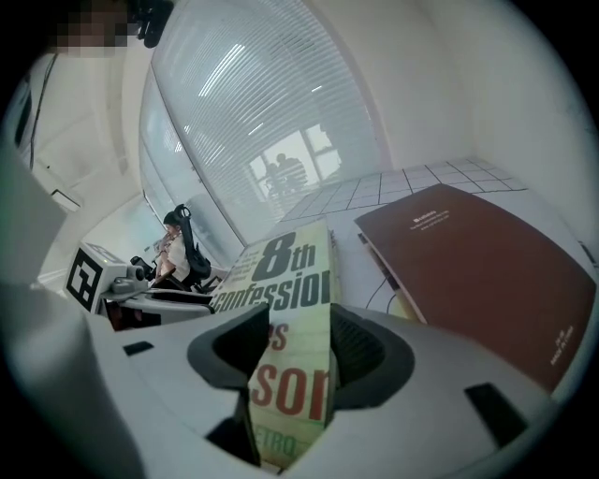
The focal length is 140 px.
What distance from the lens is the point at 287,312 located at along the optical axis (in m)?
0.10

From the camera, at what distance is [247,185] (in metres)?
0.70

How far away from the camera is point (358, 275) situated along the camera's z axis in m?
0.15

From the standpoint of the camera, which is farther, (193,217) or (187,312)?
(193,217)

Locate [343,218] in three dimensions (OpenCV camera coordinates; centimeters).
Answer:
(8.5, -3.8, 26.2)

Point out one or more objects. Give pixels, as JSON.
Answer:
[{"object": "maroon hardcover book", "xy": [468, 271]}]

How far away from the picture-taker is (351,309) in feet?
0.26

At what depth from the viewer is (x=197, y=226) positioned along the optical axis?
1.44 metres

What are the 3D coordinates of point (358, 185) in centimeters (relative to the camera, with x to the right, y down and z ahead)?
(16.9, -14.9, 37.1)

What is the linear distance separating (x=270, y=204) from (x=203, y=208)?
795 mm

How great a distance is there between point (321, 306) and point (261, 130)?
2.094 feet

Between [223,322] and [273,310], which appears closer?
[223,322]

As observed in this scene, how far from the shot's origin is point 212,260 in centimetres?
193.6

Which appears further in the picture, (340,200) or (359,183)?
(359,183)

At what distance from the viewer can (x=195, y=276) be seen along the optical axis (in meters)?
1.25

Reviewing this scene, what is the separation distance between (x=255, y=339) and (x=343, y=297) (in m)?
0.09

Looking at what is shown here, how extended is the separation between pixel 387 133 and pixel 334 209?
28.4 centimetres

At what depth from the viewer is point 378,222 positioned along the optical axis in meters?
0.16
